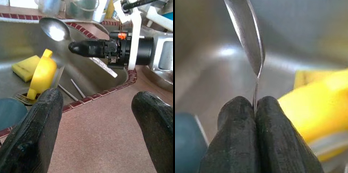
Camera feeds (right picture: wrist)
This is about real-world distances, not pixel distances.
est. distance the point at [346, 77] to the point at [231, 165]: 0.204 m
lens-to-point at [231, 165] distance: 0.057 m
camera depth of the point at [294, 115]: 0.222 m
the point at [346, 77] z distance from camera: 0.237 m
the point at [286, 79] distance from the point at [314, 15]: 0.106 m
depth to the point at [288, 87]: 0.358 m
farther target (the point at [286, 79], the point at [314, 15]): the point at [286, 79]
